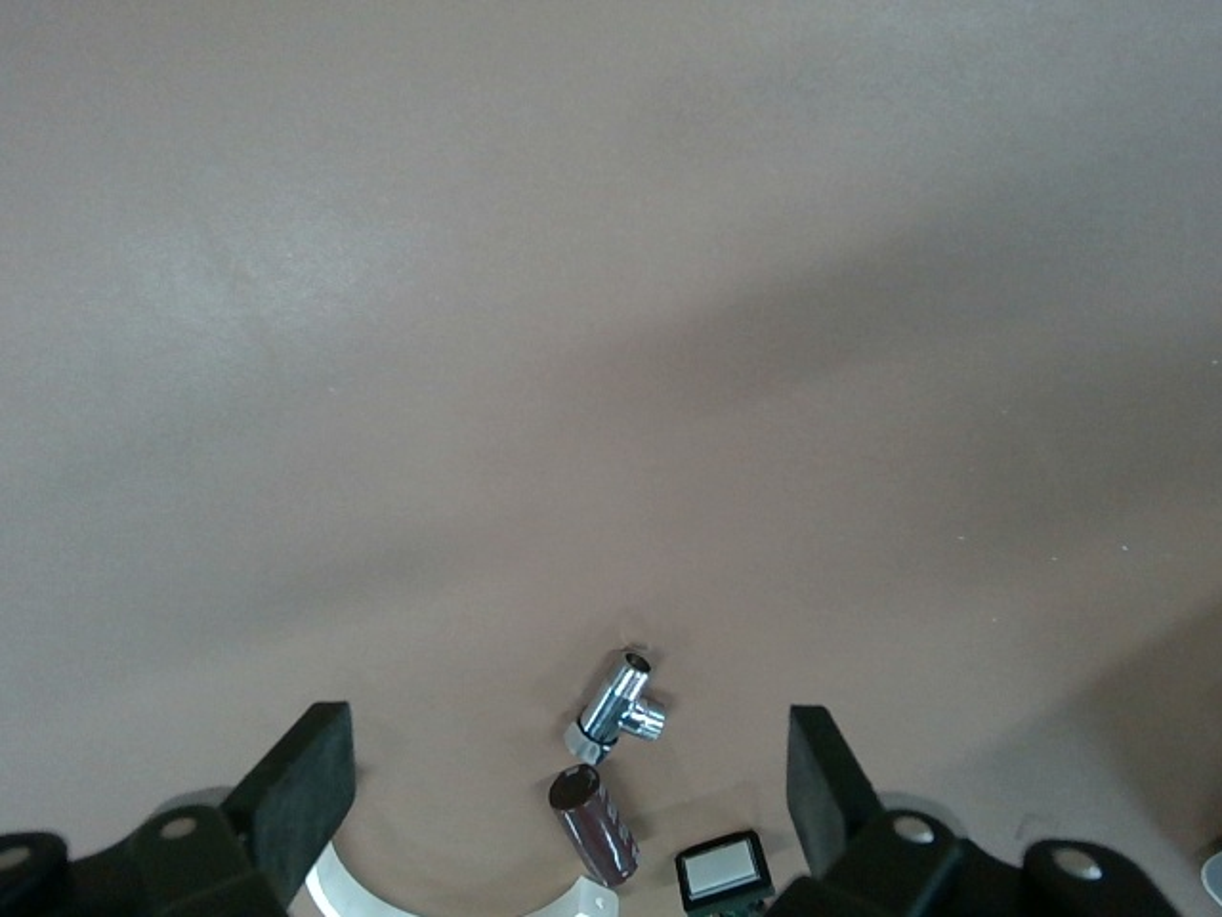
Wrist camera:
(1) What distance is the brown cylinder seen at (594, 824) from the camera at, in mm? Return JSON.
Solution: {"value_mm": 386}
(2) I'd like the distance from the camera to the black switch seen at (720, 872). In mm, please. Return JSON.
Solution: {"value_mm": 409}
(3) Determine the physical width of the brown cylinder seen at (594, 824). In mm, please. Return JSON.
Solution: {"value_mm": 29}
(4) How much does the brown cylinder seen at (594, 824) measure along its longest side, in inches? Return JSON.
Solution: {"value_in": 2.7}
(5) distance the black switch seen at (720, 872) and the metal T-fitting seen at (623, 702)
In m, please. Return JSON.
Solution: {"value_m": 0.129}
